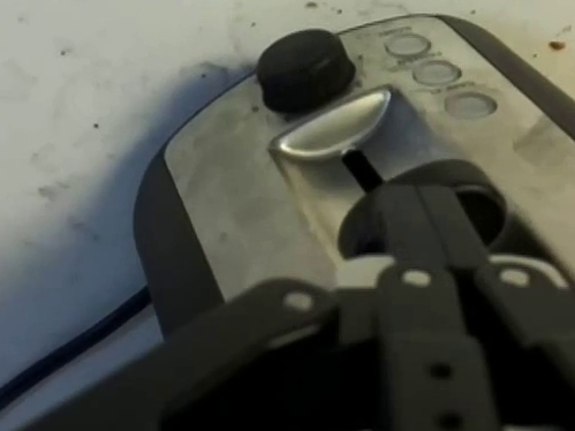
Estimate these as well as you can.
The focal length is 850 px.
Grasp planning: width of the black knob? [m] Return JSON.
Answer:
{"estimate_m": 0.027}
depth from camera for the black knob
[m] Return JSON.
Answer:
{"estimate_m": 0.240}
